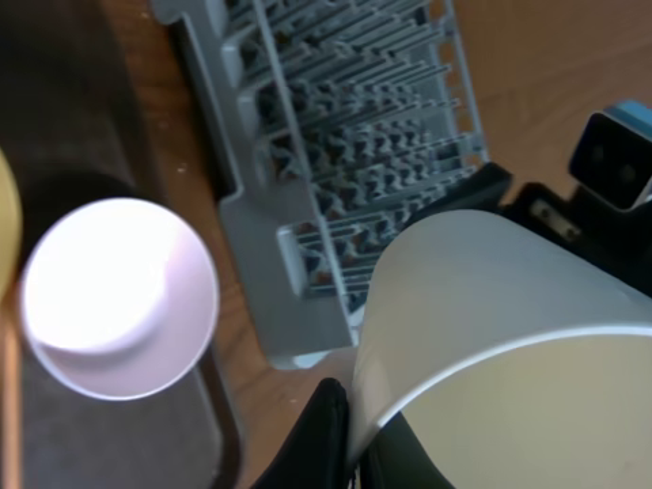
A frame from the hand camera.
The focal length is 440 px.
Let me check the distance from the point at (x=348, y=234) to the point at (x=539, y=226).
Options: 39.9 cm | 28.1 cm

28.1 cm

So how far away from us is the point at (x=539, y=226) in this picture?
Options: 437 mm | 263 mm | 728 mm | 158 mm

263 mm

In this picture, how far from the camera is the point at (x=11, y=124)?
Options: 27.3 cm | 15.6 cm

27.3 cm

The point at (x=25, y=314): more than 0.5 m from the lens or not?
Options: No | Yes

No

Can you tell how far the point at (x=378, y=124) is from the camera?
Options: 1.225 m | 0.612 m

0.612 m

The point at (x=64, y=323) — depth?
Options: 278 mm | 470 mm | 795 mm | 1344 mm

278 mm

